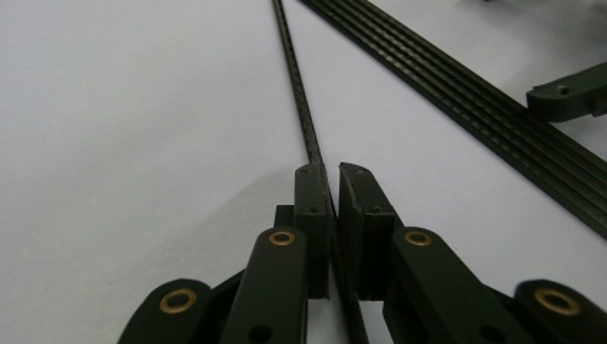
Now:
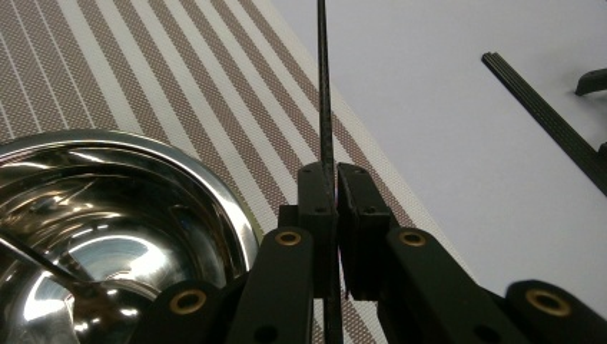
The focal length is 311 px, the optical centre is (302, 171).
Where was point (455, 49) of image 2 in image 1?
out of view
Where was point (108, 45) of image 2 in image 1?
out of view
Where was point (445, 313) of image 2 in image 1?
on the gripper
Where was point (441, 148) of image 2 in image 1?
[140, 217]
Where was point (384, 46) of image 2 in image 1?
[45, 16]
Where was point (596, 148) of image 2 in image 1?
[528, 96]
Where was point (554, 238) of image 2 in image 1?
out of view
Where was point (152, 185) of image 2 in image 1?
out of view
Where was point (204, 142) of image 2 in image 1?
out of view
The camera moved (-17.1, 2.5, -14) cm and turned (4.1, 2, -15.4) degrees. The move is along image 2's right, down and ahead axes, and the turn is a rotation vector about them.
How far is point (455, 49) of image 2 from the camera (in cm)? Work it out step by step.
Match in image 1: out of view, so can't triangulate
Depth ≈ 30.1 cm
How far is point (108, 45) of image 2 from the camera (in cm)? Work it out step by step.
Match in image 1: out of view, so can't triangulate
Depth ≈ 21.1 cm
